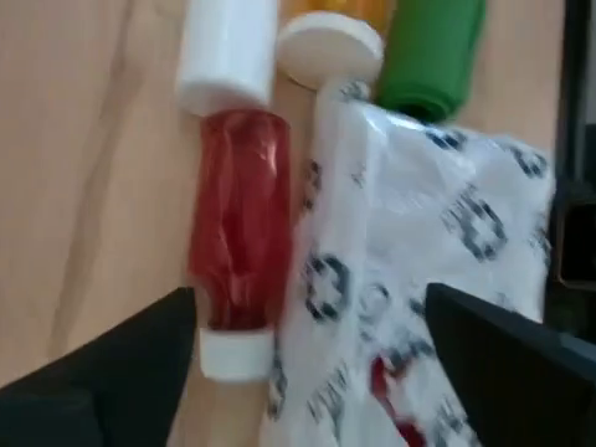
How far into the scene is the surface at x=590, y=291, counting from the camera? Answer in a sentence. The depth is 198 mm.
Distance of the surface at x=250, y=55 from the lens? Tell me briefly. Roughly 156 mm from the viewpoint.
which is nearer, the surface at x=345, y=371 or the surface at x=49, y=303
Answer in a sentence. Pretty sure it's the surface at x=345, y=371.
Please identify which of the surface at x=118, y=352 and the surface at x=456, y=57 is nearest the camera. Tell me briefly. the surface at x=118, y=352
distance the surface at x=456, y=57 and the surface at x=590, y=291
Tell me briefly. Straight line: 127 mm.
